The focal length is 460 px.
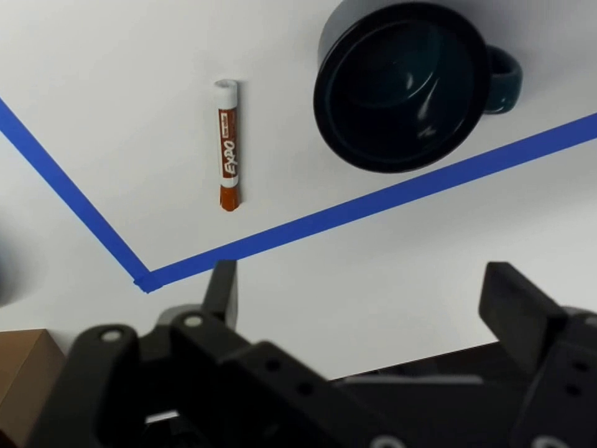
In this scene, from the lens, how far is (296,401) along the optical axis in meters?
0.08

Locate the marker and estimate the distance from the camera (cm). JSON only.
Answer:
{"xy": [229, 144], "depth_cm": 37.9}

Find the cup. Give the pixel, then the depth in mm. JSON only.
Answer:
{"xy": [404, 93], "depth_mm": 352}

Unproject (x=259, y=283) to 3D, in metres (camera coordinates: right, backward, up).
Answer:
(-0.043, -0.501, -0.066)

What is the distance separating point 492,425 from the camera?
86 millimetres

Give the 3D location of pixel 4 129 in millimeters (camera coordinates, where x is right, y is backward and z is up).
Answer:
(-259, -388, 84)

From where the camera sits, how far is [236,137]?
0.38 metres

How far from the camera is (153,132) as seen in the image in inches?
15.34

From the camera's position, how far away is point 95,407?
0.273 ft

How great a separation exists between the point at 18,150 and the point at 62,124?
56mm

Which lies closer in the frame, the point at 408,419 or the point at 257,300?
the point at 408,419

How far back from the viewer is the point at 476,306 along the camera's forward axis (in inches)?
20.44

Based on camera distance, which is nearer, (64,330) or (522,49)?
(522,49)

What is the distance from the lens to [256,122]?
15.13 inches

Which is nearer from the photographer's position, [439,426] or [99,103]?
[439,426]

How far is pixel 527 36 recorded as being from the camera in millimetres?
343

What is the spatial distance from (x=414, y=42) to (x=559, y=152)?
17.3cm

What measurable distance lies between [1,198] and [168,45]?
0.786 feet

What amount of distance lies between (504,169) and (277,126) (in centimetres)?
20.3
